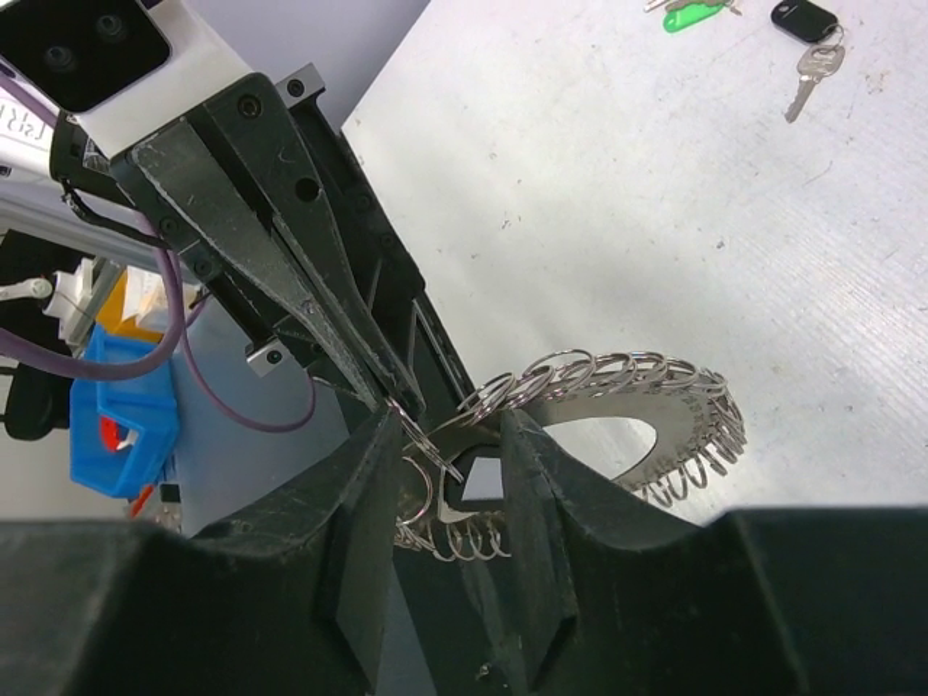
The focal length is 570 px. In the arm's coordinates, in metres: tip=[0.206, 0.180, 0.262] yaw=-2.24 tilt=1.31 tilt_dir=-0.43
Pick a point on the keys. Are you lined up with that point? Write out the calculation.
Keys: pixel (815, 60)
Spot straight below the gripper: (750, 493)
Gap right in the picture ≈ 0.086 m
Gap up in the picture ≈ 0.272 m
Picture right, in the arm's axes = (cos(yaw), sin(yaw)) = (cos(-2.24), sin(-2.24)) = (-0.620, -0.784)
Picture up, in the arm's axes = (-sin(yaw), cos(yaw)) = (0.784, -0.620)
Move = gap right × picture right + gap up × picture up = 0.086 × (-0.620, -0.784) + 0.272 × (0.784, -0.620) = (0.160, -0.236) m
Target = tip + move = (0.206, 0.180) + (0.160, -0.236) = (0.366, -0.056) m
Distance to move = √(0.160² + (-0.236)²) = 0.285 m
Lined up (within 0.02 m)? 0.285 ≥ 0.02, so no
